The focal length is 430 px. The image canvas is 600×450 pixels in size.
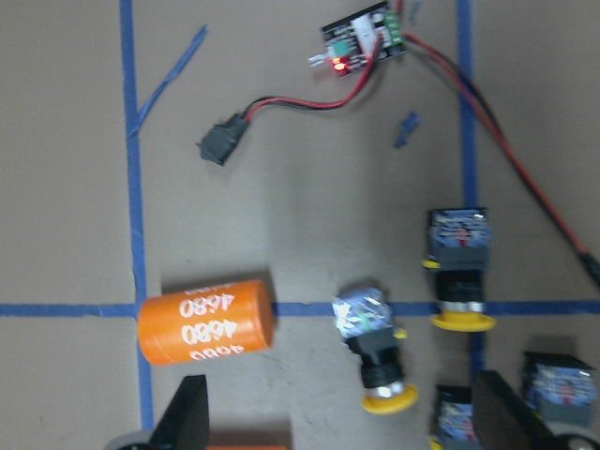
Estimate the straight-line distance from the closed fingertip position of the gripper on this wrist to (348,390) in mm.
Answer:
170

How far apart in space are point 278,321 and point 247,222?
0.248 ft

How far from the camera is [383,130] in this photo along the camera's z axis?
0.30 m

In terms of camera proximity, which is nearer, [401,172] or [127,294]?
[401,172]

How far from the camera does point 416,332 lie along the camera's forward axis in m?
0.31

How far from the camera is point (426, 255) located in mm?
307

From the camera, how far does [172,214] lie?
320 mm

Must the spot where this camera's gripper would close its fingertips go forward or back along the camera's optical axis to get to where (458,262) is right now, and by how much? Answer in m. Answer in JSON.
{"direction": "forward", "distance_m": 0.117}

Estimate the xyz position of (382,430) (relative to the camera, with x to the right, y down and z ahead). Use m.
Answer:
(0.058, 0.149, 0.316)

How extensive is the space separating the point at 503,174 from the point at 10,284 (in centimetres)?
37.3

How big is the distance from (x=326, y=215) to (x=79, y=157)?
189 mm

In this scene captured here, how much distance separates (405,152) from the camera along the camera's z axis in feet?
1.00

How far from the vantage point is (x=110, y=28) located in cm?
31.7

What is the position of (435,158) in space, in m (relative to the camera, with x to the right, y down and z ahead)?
(0.093, -0.047, 0.303)

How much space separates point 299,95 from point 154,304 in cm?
17.5

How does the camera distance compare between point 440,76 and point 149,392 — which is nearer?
point 440,76

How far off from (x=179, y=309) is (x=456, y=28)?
0.27 m

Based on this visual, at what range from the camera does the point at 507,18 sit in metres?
0.29

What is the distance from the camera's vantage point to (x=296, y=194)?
312 mm

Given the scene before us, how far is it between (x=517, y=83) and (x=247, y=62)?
0.19 meters

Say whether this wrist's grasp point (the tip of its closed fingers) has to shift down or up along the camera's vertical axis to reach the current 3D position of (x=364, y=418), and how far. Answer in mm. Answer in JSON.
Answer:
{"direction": "down", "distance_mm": 82}

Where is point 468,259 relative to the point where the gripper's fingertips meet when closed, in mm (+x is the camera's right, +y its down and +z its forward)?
(93, -37, 116)

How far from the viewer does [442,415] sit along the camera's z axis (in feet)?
0.94

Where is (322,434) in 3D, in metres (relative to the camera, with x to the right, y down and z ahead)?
(0.014, 0.153, 0.319)
